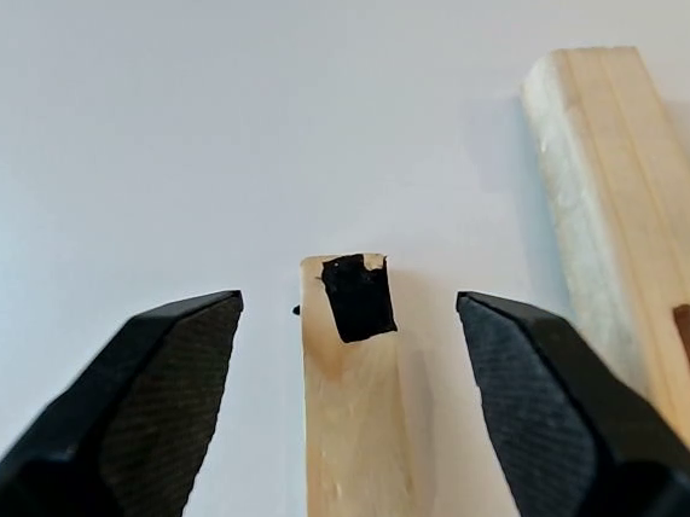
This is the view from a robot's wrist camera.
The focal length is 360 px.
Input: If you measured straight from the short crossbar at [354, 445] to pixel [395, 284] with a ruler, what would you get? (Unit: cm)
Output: 5.4 cm
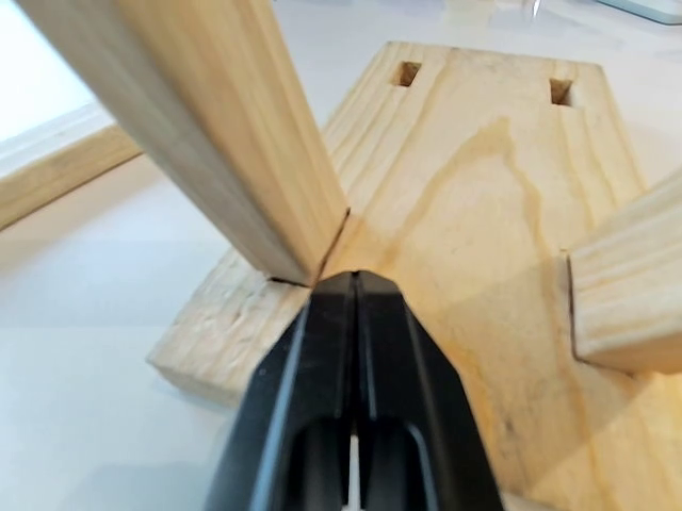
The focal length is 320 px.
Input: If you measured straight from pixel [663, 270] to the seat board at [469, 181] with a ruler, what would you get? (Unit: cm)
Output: 7.0 cm
